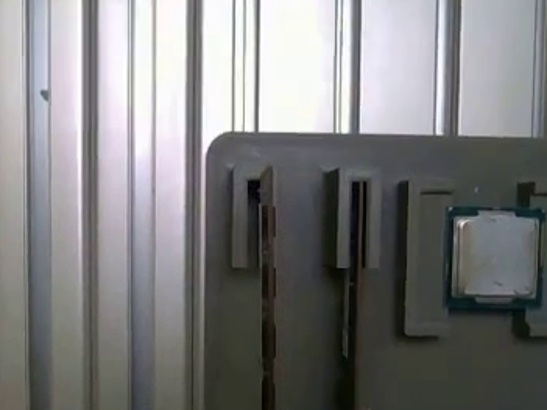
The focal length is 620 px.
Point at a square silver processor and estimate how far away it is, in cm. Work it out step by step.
Position in the image: (494, 247)
Edges: (494, 301), (496, 211)
Apparent size = sqrt((496 - 494)^2 + (301 - 211)^2) = 90 px
Real size: about 3.3 cm
Depth = focal length * real size / apparent size = 620 * 3.3 / 90 = 22.7 cm
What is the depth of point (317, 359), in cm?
23.5
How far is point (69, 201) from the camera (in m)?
0.23
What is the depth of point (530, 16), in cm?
23.7
